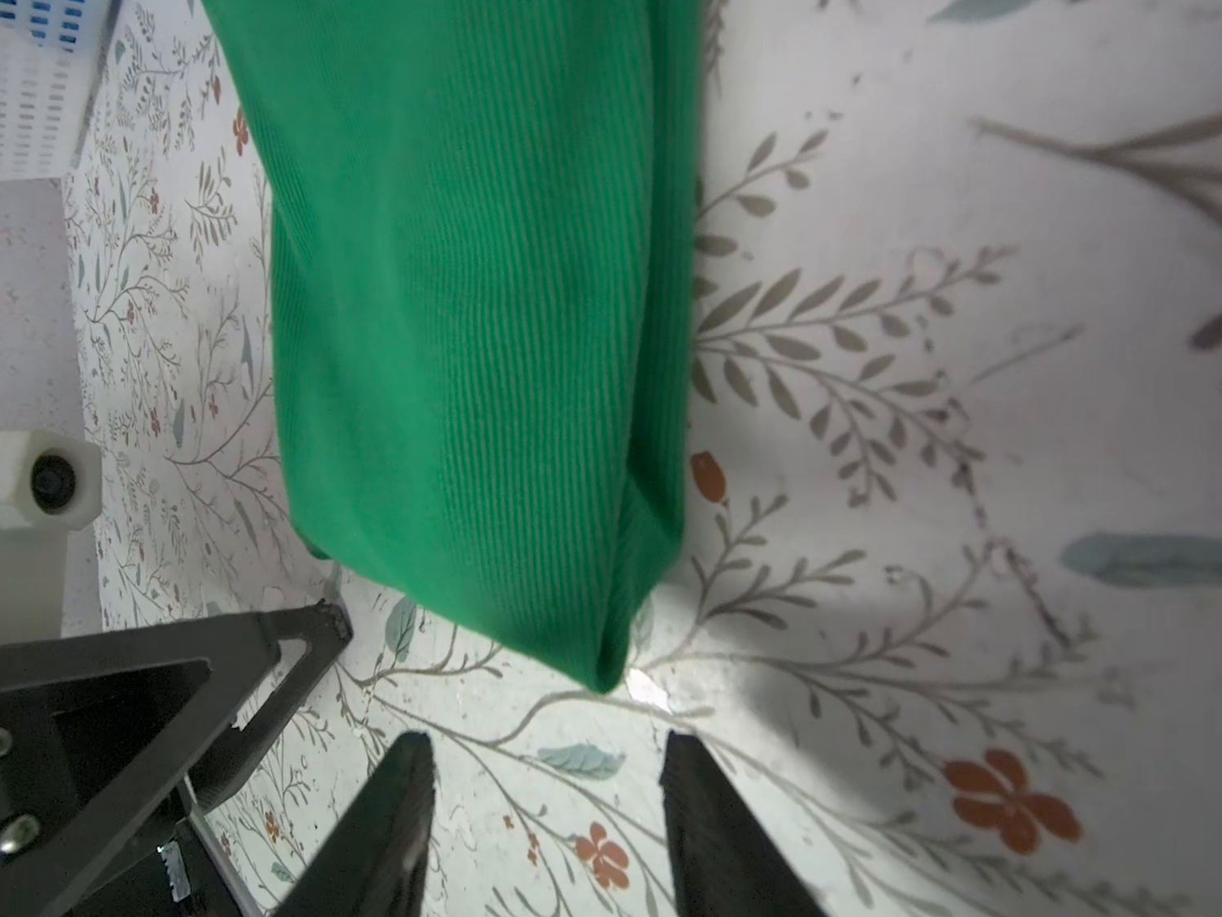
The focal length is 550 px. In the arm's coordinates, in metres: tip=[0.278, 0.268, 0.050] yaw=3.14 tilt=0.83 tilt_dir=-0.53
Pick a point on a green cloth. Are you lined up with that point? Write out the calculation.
Green cloth: at (469, 120)
Where the gripper would land, going straight down: (650, 689)
Offset right in the picture: about -0.017 m
Offset up in the picture: about 0.106 m
Picture right, in the arm's axes = (cos(yaw), sin(yaw)) = (cos(3.14), sin(3.14)) = (-1.000, 0.002)
Picture up, in the arm's axes = (-sin(yaw), cos(yaw)) = (-0.002, -1.000)
Move = offset right * picture right + offset up * picture up = -0.017 * (-1.000, 0.002) + 0.106 * (-0.002, -1.000) = (0.017, -0.106) m
Goal = tip + move = (0.278, 0.268) + (0.017, -0.106) = (0.295, 0.162) m
Length of the move = sqrt(0.017^2 + (-0.106)^2) = 0.107 m
Lined up (within 0.02 m)? 0.107 >= 0.02, so no
